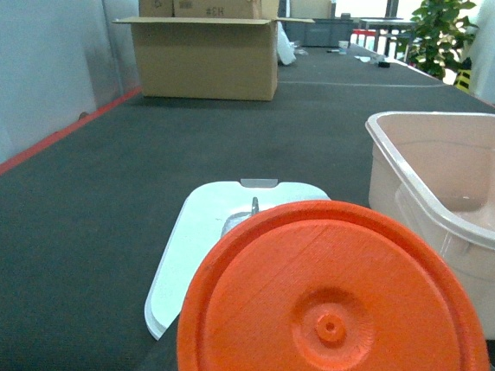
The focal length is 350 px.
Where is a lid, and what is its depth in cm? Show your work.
Position in the image: (320, 309)
Opposite edges: (183, 307), (472, 307)
Span in pixels = 472 - 183 = 289 px
Physical span ≈ 5.2 cm
Distance = focal length × physical span / span in pixels = 350 × 5.2 / 289 = 6.3 cm
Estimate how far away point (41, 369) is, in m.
0.330
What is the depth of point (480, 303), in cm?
29.4
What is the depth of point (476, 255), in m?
0.266
